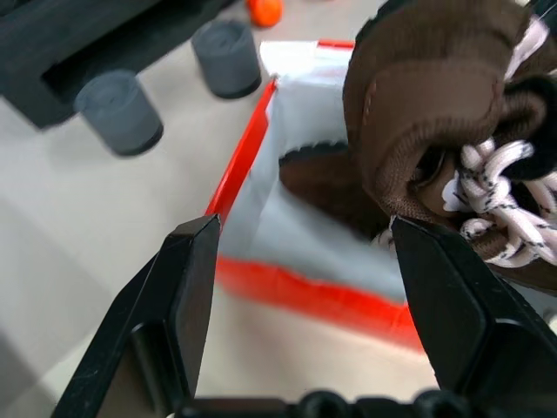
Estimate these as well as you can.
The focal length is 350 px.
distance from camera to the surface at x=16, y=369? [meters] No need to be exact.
The surface at x=16, y=369 sits about 0.26 meters away.
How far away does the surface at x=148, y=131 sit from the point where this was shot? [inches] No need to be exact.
About 13 inches.
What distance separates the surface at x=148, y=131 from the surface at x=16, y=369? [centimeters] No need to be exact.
Looks like 22 centimeters.
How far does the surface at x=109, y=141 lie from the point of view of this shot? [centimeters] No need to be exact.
32 centimeters.
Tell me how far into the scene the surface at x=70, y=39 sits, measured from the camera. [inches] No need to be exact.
Somewhere near 12 inches.
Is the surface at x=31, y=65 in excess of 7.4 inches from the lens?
Yes.
